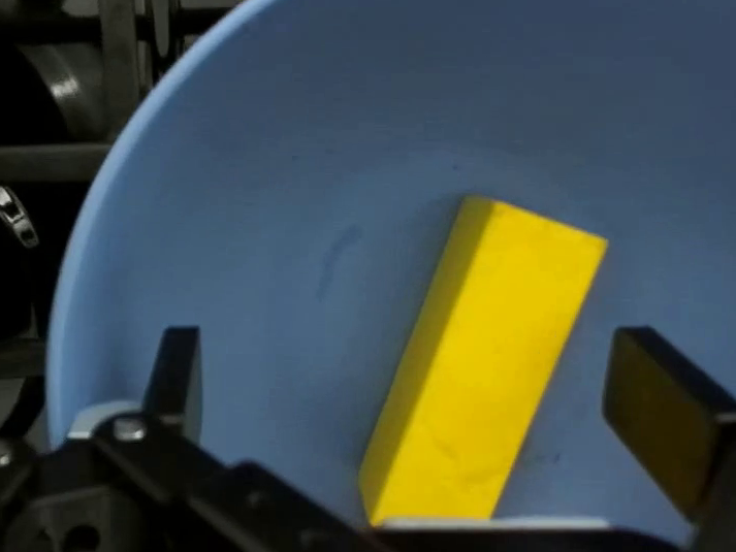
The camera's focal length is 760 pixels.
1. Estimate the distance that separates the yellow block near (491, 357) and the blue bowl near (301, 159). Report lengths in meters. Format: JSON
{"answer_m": 0.063}
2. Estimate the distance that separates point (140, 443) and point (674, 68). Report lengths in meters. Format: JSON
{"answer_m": 0.124}
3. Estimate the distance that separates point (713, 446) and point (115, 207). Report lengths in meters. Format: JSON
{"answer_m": 0.110}
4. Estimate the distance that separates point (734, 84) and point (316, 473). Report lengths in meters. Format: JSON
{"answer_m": 0.128}
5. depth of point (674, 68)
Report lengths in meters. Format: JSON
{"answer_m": 0.158}
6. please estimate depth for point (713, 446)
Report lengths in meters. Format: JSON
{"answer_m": 0.134}
